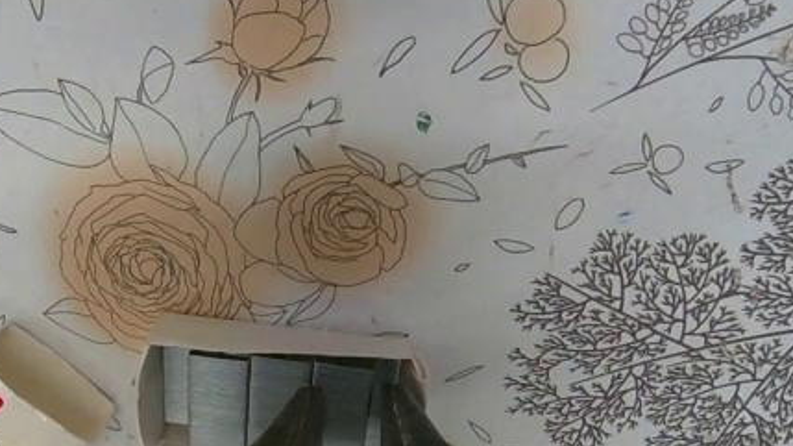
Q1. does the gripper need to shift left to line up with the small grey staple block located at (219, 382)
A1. yes

